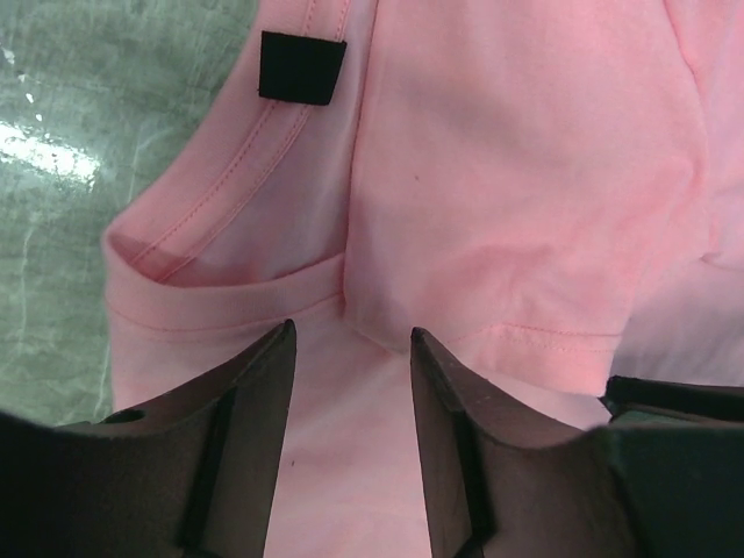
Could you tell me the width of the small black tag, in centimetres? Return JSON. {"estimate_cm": 2.0}
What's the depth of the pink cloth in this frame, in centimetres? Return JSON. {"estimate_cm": 16.1}
